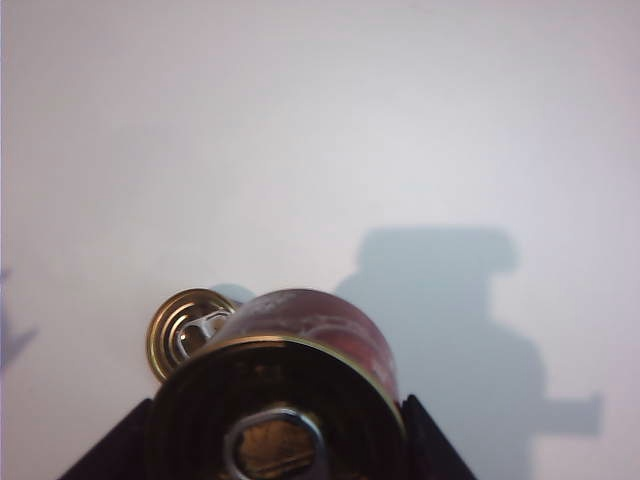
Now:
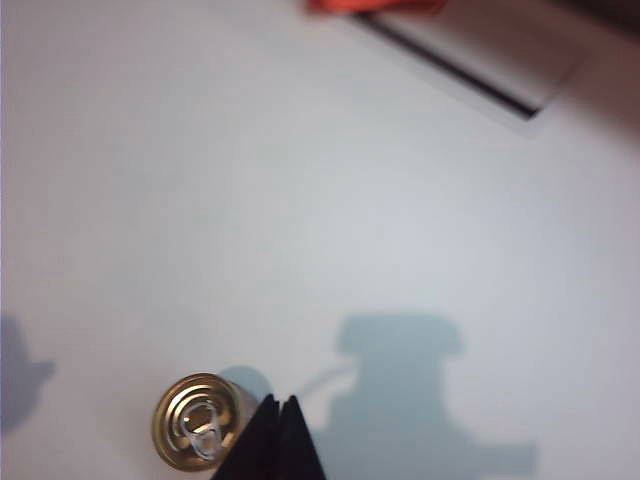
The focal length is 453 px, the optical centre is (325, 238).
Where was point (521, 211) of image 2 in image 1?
[546, 43]
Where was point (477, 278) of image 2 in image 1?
[494, 137]
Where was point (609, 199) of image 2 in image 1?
out of view
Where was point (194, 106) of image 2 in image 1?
out of view
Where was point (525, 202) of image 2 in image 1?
[551, 30]
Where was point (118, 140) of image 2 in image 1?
[38, 37]
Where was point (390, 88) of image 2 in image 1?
out of view
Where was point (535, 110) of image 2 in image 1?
out of view
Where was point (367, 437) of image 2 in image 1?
hidden
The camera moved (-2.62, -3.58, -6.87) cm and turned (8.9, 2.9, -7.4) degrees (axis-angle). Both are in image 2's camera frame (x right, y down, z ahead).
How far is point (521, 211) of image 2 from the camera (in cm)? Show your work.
In image 1: (546, 43)
Lens distortion: small
With the camera's turn undone = (546, 43) rotated by (-8.9, -2.9, 7.4) degrees = (526, 151)
Disparity in y = 151 - 211 = -60 px
Pixels from centre = 151 - 238 = -87 px
Depth = (focal length * move down - pixels from centre * move ahead) / disparity = (453 * (-3.58) - (-87) * (-6.87)) / (-60) = (-1621.74 - 597.69) / (-60) = -2219.43 / (-60) = 37.0 cm
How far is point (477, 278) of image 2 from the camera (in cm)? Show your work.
In image 1: (494, 137)
Lens distortion: small
With the camera's turn undone = (494, 137) rotated by (-8.9, -2.9, 7.4) degrees = (472, 230)
Disparity in y = 230 - 278 = -48 px
Pixels from centre = 230 - 238 = -8 px
Depth = (focal length * move down - pixels from centre * move ahead) / disparity = (453 * (-3.58) - (-8) * (-6.87)) / (-48) = (-1621.74 - 54.96) / (-48) = -1676.7 / (-48) = 34.9 cm
